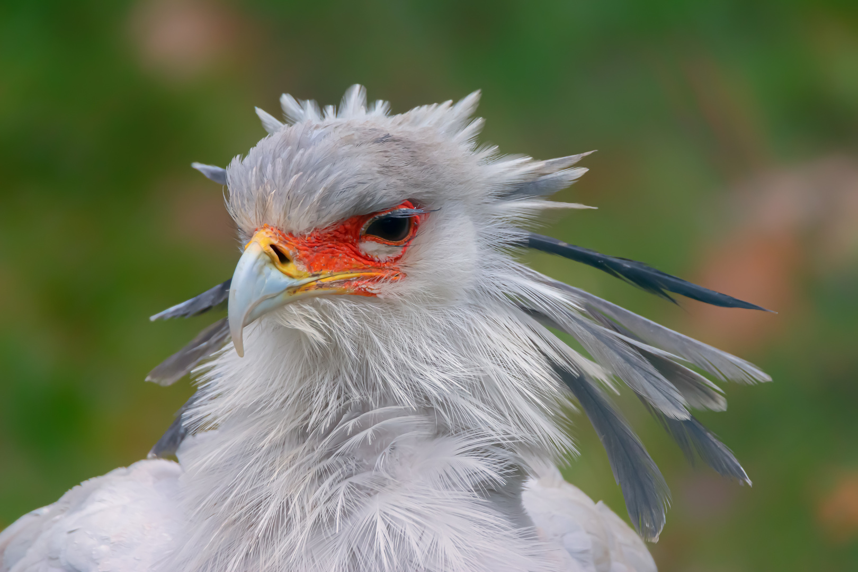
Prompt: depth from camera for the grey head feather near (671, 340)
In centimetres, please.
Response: 41.6 centimetres

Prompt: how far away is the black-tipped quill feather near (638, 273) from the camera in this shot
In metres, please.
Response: 0.428 metres

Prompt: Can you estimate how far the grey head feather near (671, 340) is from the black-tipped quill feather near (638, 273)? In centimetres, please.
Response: 3.1 centimetres

